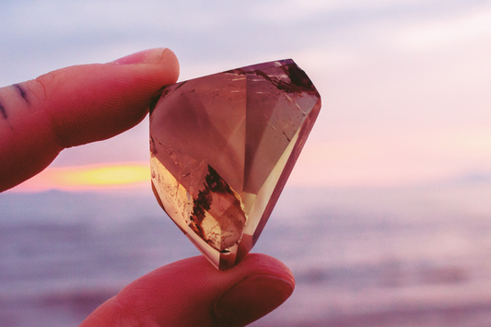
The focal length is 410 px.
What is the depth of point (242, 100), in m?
0.08
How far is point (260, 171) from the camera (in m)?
0.08
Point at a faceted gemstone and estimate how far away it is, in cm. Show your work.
Pixel: (229, 151)
Edges: (191, 239), (270, 63)
Size in the image = sqrt((270 - 191)^2 + (239 - 63)^2) = 193 px
True size: about 4.0 cm
Distance from the camera = focal length * true size / size in the image = 410 * 4.0 / 193 = 8.5 cm
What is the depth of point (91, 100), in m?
0.10
